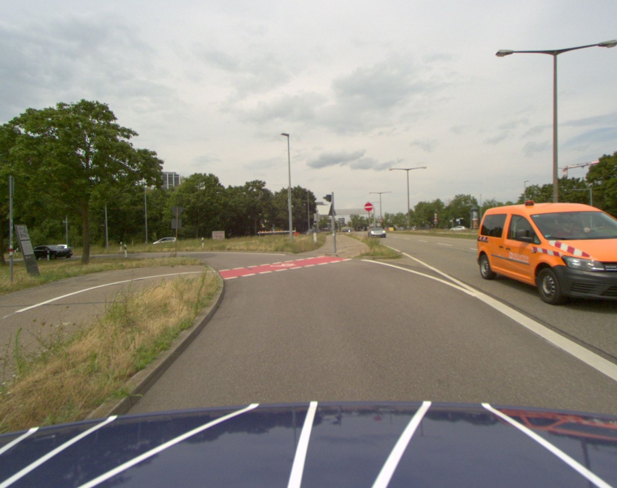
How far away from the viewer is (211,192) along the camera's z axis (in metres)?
58.6

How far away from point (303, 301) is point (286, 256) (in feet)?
45.4

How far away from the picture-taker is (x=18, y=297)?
924 cm

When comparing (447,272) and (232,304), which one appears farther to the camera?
(447,272)

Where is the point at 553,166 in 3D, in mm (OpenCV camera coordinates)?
(12498, -3929, 16706)

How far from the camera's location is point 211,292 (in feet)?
28.9

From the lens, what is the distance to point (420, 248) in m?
21.6

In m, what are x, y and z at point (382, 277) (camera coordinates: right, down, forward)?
(2.42, 1.08, 10.87)

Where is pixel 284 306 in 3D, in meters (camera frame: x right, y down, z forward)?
(-0.52, 1.37, 7.48)

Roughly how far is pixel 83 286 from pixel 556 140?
21756 mm

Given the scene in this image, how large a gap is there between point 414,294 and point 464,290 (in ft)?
4.19

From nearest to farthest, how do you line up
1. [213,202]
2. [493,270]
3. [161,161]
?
[493,270] → [161,161] → [213,202]

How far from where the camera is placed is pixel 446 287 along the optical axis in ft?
28.1

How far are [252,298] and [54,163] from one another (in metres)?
17.1

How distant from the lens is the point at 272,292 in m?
9.22

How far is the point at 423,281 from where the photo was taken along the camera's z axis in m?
9.59

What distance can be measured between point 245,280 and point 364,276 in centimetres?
420

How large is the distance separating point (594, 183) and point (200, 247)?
191 ft

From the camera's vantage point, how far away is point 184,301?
730 cm

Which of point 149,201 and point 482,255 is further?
point 149,201

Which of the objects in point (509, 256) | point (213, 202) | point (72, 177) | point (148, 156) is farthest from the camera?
point (213, 202)

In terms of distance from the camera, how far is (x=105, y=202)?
20.4 meters
